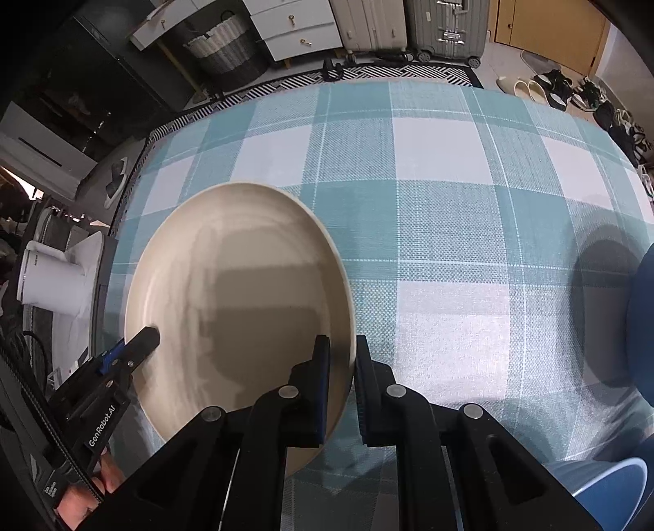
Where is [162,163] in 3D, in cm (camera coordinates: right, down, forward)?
(-24.6, -16.8, 25.8)

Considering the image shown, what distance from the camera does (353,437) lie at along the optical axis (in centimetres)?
14.2

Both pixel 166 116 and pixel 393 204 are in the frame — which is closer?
pixel 393 204

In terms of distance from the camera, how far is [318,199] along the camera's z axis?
0.606 ft

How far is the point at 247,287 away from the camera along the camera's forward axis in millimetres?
160

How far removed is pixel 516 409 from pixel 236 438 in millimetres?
167

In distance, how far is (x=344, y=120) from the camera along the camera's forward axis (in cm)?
19.9

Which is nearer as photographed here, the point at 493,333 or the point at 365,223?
the point at 493,333

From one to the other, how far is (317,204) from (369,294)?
8.0 cm

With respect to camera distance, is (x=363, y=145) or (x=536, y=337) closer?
(x=536, y=337)

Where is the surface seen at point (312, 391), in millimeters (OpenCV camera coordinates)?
(-9, 37, 80)

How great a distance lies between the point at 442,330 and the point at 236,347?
5.30 inches

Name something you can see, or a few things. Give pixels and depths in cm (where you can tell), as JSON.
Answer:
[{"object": "white kettle", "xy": [53, 282]}, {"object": "plate", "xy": [237, 302], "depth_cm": 16.1}]

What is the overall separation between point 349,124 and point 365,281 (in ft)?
0.484

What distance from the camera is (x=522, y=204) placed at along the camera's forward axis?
0.149 meters

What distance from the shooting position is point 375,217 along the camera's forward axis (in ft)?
0.563

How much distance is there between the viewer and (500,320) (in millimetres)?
138

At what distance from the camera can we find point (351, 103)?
203 mm
